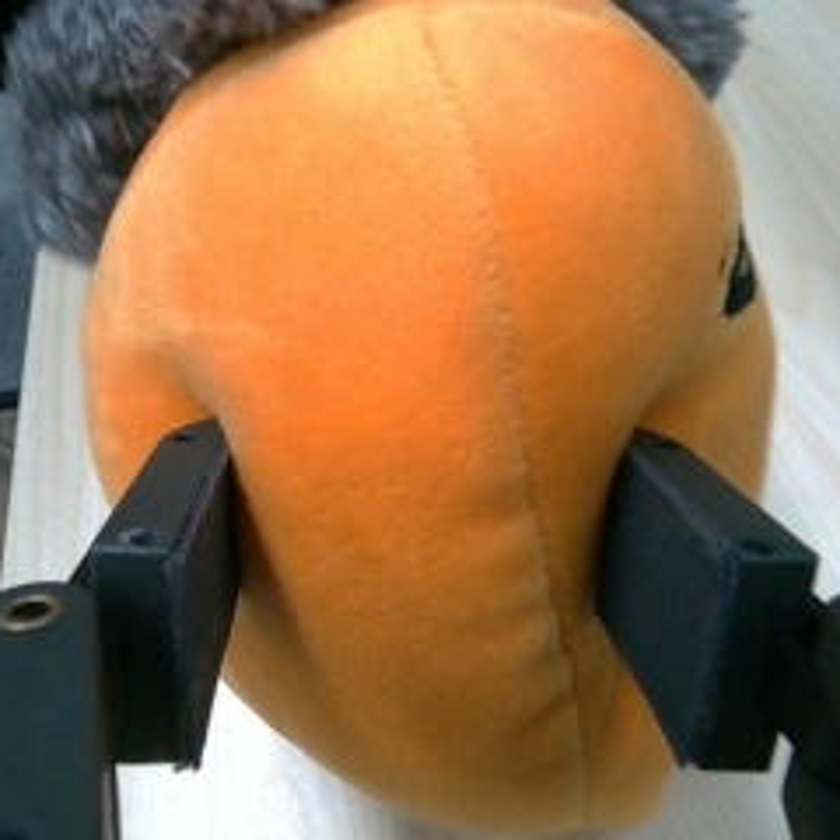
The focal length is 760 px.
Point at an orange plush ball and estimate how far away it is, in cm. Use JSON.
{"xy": [418, 246], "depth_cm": 7.7}
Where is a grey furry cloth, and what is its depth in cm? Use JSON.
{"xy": [106, 57], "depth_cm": 10.8}
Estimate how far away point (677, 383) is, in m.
0.092
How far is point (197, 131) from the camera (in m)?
0.089
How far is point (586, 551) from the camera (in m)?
0.090
